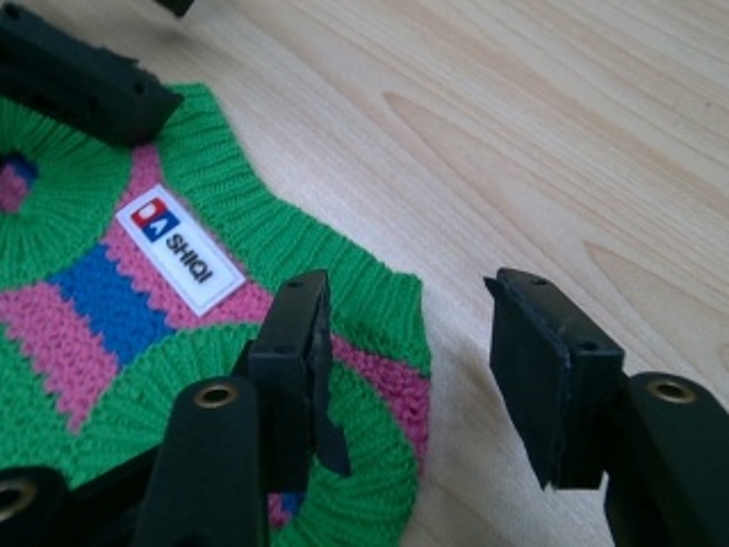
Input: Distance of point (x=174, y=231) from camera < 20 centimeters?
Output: Yes.
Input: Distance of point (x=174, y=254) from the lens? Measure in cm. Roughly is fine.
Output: Approximately 12 centimeters.
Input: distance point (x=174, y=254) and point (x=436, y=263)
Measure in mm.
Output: Approximately 66 millimeters.
